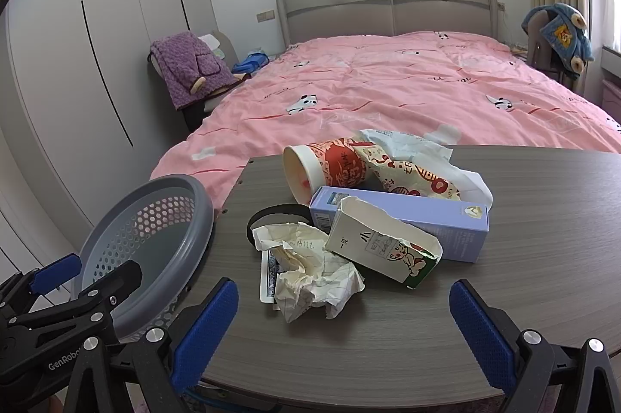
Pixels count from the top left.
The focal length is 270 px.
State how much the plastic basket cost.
The photo doesn't show what the basket cost, so I can't tell.
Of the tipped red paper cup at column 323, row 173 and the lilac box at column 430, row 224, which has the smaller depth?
The lilac box
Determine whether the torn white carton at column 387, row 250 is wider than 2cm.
Yes
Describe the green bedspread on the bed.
The bedspread is pink, not green.
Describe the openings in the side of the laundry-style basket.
Rows of small holes.
